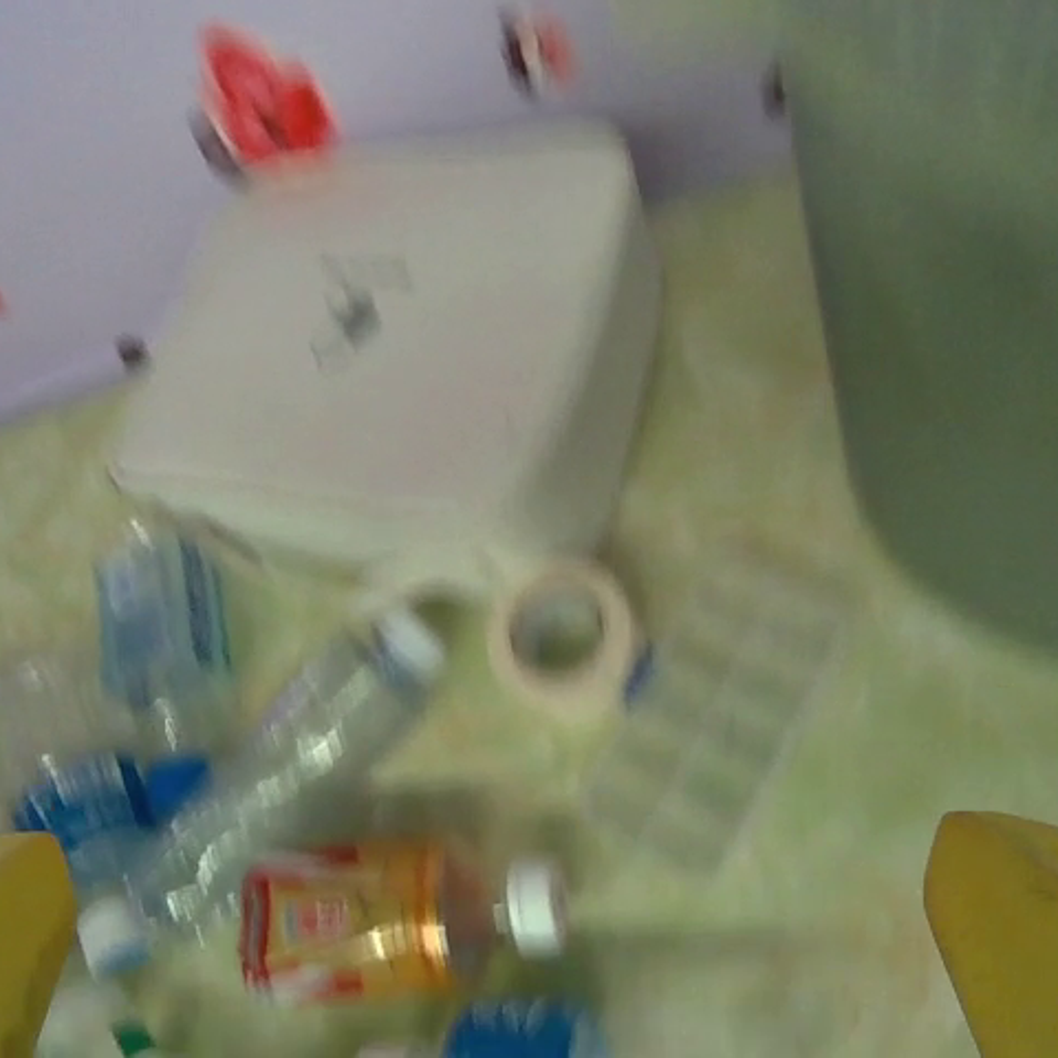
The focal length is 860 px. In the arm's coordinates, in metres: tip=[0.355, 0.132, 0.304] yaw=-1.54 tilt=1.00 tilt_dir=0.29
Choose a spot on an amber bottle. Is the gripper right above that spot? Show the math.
Amber bottle: at (366, 918)
Spot straight below the gripper: (784, 969)
Offset right in the image ~ -0.146 m
Offset up in the image ~ 0.022 m
Image right, in the arm's axes = (cos(yaw), sin(yaw)) = (cos(-1.54), sin(-1.54)) = (0.031, -1.000)
Image up, in the arm's axes = (-sin(yaw), cos(yaw)) = (1.000, 0.031)
Move = offset right * image right + offset up * image up = -0.146 * (0.031, -1.000) + 0.022 * (1.000, 0.031) = (0.017, 0.147) m
New position = tip + move = (0.355, 0.132) + (0.017, 0.147) = (0.372, 0.279) m
Length of the move = sqrt(0.017**2 + 0.147**2) = 0.148 m
Lined up (within 0.02 m)? 0.148 >= 0.02, so no
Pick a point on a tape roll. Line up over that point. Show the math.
Tape roll: at (563, 629)
Spot straight below the gripper: (784, 969)
Offset right in the image ~ -0.066 m
Offset up in the image ~ 0.137 m
Image right, in the arm's axes = (cos(yaw), sin(yaw)) = (cos(-1.54), sin(-1.54)) = (0.031, -1.000)
Image up, in the arm's axes = (-sin(yaw), cos(yaw)) = (1.000, 0.031)
Move = offset right * image right + offset up * image up = -0.066 * (0.031, -1.000) + 0.137 * (1.000, 0.031) = (0.135, 0.070) m
New position = tip + move = (0.355, 0.132) + (0.135, 0.070) = (0.490, 0.202) m
Length of the move = sqrt(0.135**2 + 0.070**2) = 0.152 m
Lined up already (within 0.02 m)? 0.152 >= 0.02, so no
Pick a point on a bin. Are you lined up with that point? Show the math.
Bin: at (1003, 331)
Spot straight below the gripper: (784, 969)
Offset right in the image ~ 0.090 m
Offset up in the image ~ 0.115 m
Image right, in the arm's axes = (cos(yaw), sin(yaw)) = (cos(-1.54), sin(-1.54)) = (0.031, -1.000)
Image up, in the arm's axes = (-sin(yaw), cos(yaw)) = (1.000, 0.031)
Move = offset right * image right + offset up * image up = 0.090 * (0.031, -1.000) + 0.115 * (1.000, 0.031) = (0.118, -0.086) m
New position = tip + move = (0.355, 0.132) + (0.118, -0.086) = (0.473, 0.046) m
Length of the move = sqrt(0.118**2 + (-0.086)**2) = 0.146 m
Lined up (within 0.02 m)? 0.146 >= 0.02, so no
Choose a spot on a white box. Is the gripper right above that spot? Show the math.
White box: at (408, 351)
Spot straight below the gripper: (784, 969)
Offset right in the image ~ -0.111 m
Offset up in the image ~ 0.261 m
Image right, in the arm's axes = (cos(yaw), sin(yaw)) = (cos(-1.54), sin(-1.54)) = (0.031, -1.000)
Image up, in the arm's axes = (-sin(yaw), cos(yaw)) = (1.000, 0.031)
Move = offset right * image right + offset up * image up = -0.111 * (0.031, -1.000) + 0.261 * (1.000, 0.031) = (0.258, 0.119) m
New position = tip + move = (0.355, 0.132) + (0.258, 0.119) = (0.613, 0.251) m
Length of the move = sqrt(0.258**2 + 0.119**2) = 0.284 m
Lined up (within 0.02 m)? 0.284 >= 0.02, so no
